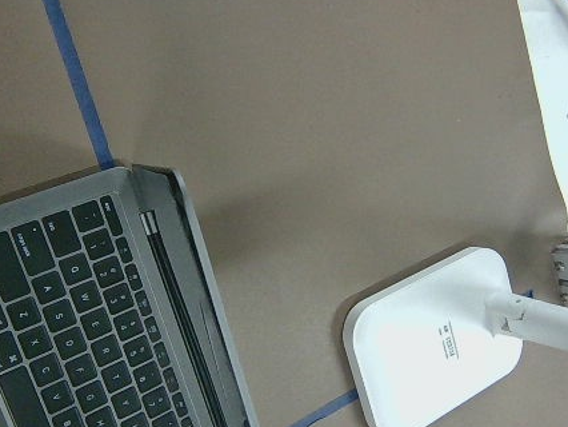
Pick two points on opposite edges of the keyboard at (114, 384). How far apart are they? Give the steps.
Real size ~ 10.3 cm
Edge pixels: (13, 420), (171, 364)
Size in pixels = sqrt((171 - 13)**2 + (420 - 364)**2) = 168 px
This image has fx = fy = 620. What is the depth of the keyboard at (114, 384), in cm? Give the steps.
Distance = focal length * real size / size in pixels = 620 * 10.3 / 168 = 38.0 cm
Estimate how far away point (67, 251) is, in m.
0.39
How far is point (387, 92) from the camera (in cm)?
50.8
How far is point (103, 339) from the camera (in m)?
0.40
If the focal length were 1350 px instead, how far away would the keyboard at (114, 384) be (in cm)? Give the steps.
Distance = focal length * real size / size in pixels = 1350 * 10.3 / 168 = 82.8 cm
